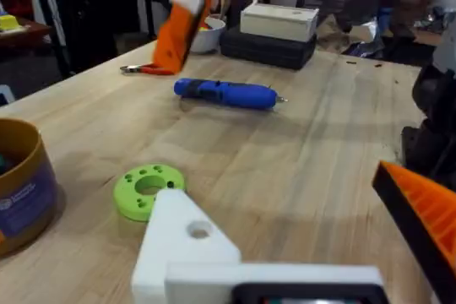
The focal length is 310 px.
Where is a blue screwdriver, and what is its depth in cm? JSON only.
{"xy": [244, 95], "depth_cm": 58.3}
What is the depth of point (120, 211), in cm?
36.9
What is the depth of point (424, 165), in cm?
44.3
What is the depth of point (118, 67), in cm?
75.9
